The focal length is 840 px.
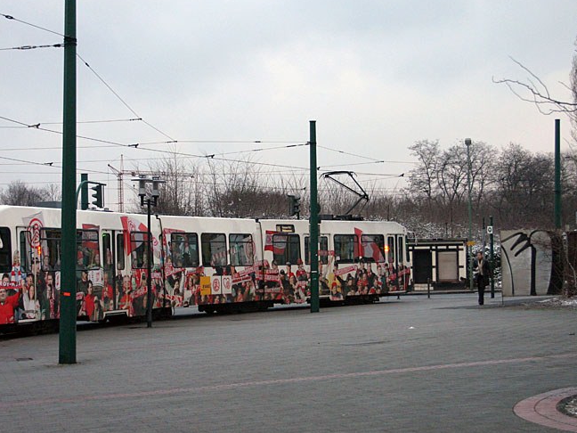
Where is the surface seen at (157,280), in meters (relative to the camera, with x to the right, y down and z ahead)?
(-4.33, 2.10, 27.67)

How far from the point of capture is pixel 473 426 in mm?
8299

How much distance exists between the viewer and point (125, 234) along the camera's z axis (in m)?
26.2

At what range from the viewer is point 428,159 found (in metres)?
71.5

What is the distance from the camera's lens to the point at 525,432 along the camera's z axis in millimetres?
7986

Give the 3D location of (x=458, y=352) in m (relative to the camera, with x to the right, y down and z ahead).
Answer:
(2.97, 2.38, 14.90)

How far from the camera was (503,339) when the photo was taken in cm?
1705

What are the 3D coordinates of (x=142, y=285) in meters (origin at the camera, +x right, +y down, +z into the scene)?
(-4.67, 2.20, 26.76)

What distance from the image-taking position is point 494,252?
5556cm

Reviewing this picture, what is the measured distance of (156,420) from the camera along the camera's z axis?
9.07 metres

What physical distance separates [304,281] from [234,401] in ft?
76.0

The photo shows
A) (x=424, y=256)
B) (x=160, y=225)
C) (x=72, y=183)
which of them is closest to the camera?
(x=72, y=183)

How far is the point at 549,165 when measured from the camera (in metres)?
76.6

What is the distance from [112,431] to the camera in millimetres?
8491

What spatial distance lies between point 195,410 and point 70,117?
736cm

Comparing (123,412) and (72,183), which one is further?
(72,183)

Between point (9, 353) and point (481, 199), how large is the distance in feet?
203

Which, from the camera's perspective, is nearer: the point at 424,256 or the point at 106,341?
the point at 106,341

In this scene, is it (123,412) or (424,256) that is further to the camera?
(424,256)

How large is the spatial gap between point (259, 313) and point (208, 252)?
12.0 ft

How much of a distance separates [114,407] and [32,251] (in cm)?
1349

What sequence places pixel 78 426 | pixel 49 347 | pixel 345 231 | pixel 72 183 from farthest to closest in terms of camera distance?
pixel 345 231, pixel 49 347, pixel 72 183, pixel 78 426

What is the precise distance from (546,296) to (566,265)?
11.9 ft
